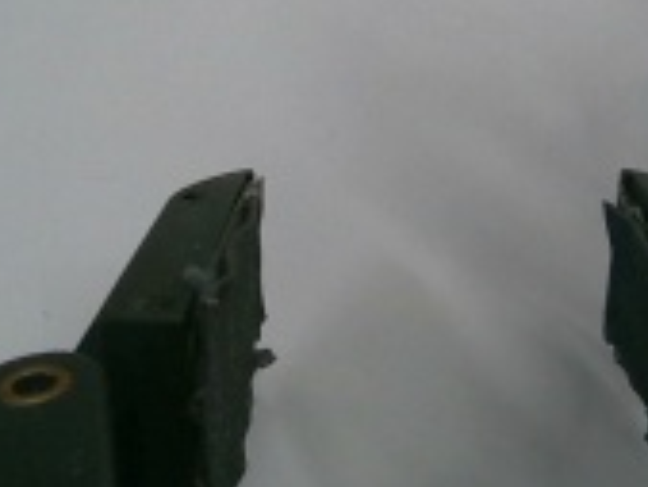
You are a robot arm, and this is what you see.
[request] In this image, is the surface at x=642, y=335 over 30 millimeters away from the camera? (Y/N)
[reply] Y.
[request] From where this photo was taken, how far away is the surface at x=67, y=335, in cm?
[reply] Looks like 12.6 centimeters.
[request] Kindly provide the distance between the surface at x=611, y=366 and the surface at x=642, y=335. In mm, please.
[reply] 33 millimeters
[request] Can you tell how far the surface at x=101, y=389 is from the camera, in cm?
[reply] Maybe 6.7 centimeters.
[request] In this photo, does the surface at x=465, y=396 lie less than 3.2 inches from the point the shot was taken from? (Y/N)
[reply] N.
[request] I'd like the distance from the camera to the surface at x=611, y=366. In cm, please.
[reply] It's about 11.7 centimeters away.
